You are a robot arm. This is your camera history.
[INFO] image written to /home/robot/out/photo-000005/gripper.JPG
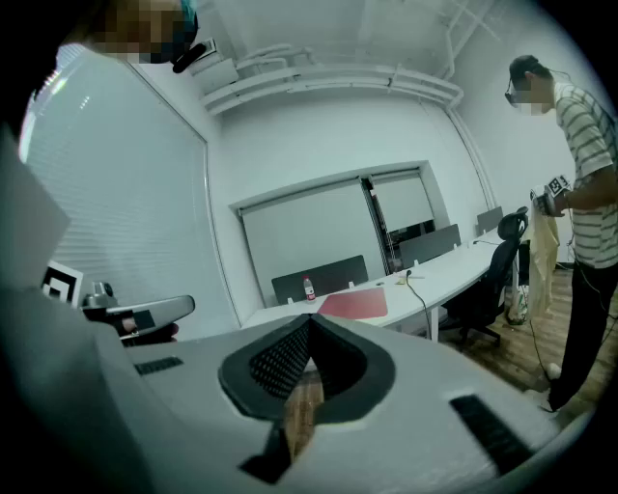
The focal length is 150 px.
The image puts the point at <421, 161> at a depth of 4.2 feet.
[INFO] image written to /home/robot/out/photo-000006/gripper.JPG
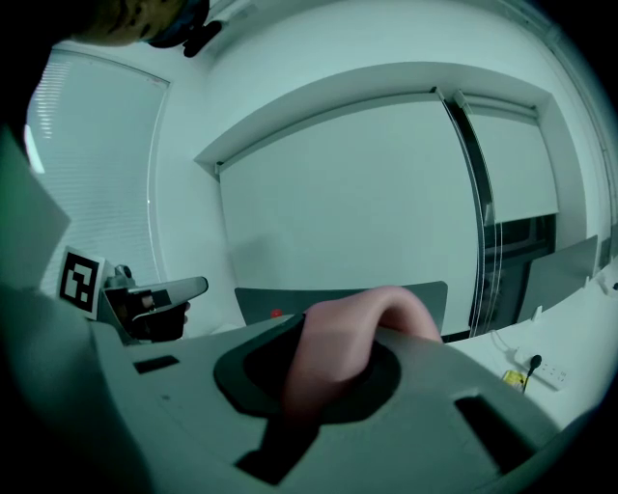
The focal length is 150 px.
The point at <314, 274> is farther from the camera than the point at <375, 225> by 0.4 feet.
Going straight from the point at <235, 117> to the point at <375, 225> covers 2.8 feet.
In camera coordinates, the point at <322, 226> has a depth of 2.0 feet.
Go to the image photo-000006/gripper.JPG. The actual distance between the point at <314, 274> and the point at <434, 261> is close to 1.7 feet.
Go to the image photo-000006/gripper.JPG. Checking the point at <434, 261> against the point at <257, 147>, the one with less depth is the point at <434, 261>.
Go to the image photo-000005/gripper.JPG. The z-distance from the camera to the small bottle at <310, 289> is 3.5 feet.
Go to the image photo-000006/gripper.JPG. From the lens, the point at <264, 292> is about 1.8 feet away.
